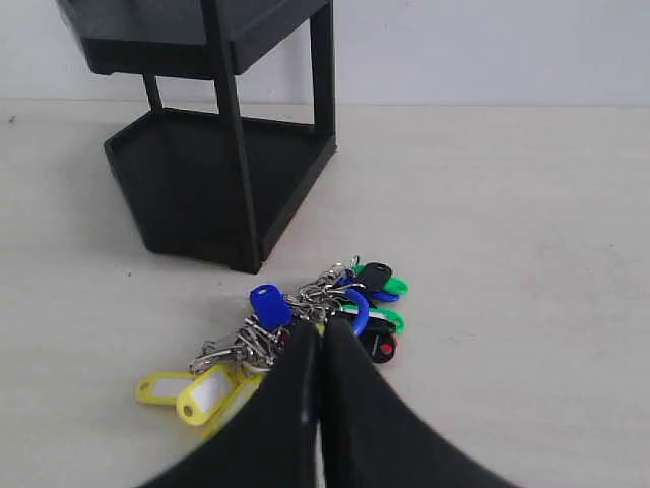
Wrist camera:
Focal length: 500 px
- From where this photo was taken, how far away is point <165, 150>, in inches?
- 21.5 in
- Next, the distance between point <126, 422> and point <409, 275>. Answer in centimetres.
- 22.2 cm
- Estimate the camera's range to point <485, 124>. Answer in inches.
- 23.7 in
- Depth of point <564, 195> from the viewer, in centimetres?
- 47.3 cm
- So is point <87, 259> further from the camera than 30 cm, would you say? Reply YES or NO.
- YES
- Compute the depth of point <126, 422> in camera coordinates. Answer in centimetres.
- 30.0 cm
